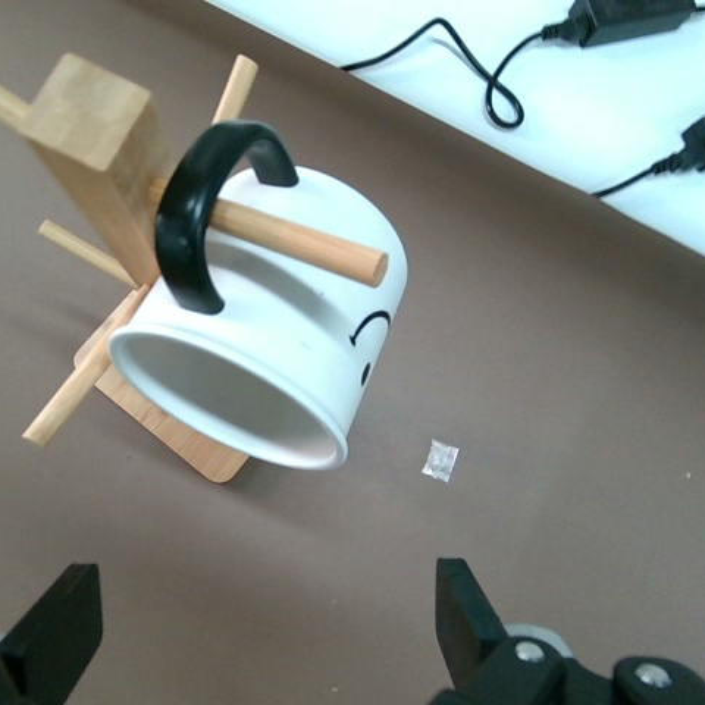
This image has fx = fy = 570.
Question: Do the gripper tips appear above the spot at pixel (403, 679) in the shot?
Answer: Yes.

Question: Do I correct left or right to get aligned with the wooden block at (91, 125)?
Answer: Left, no doubt.

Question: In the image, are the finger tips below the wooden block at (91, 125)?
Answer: Yes.

